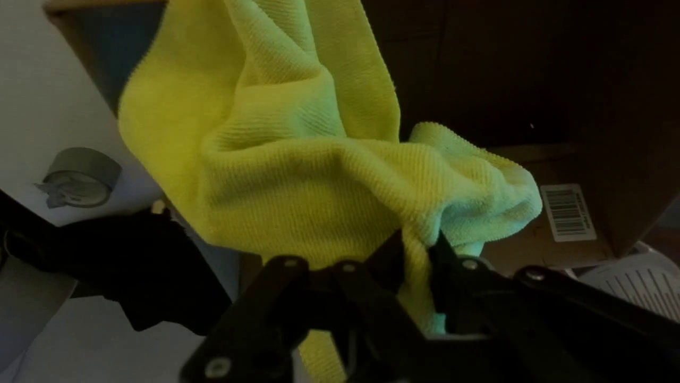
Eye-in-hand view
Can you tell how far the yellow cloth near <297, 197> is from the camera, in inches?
6.2 inches
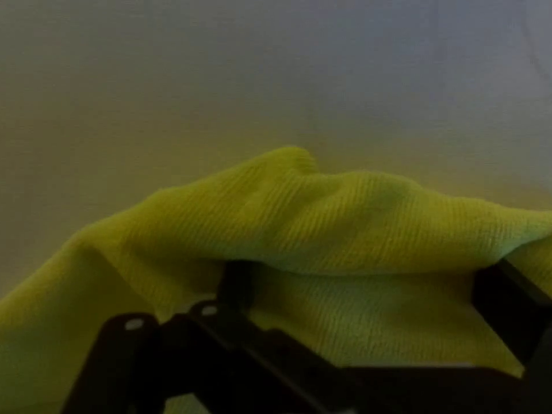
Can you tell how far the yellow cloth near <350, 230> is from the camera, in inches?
5.3 inches
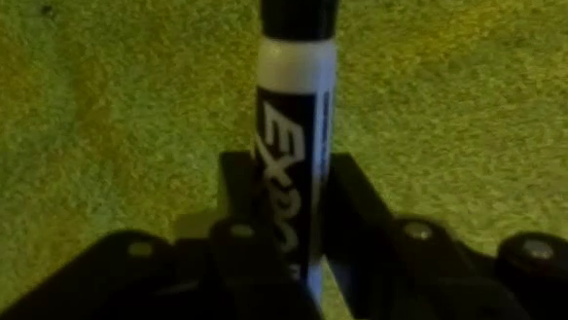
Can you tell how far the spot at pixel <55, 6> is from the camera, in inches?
7.7 inches
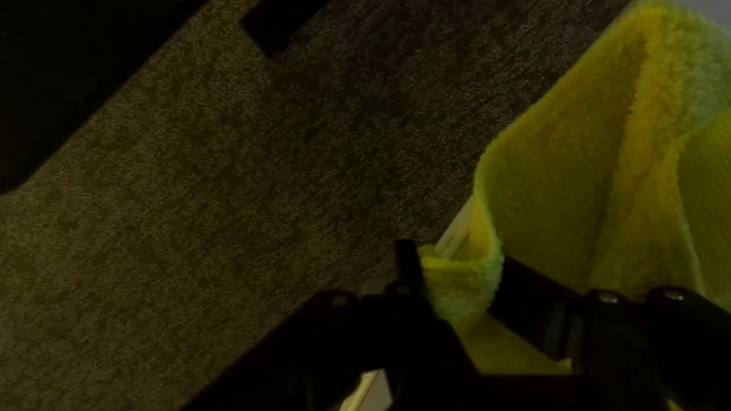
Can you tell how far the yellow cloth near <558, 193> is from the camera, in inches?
5.7 inches
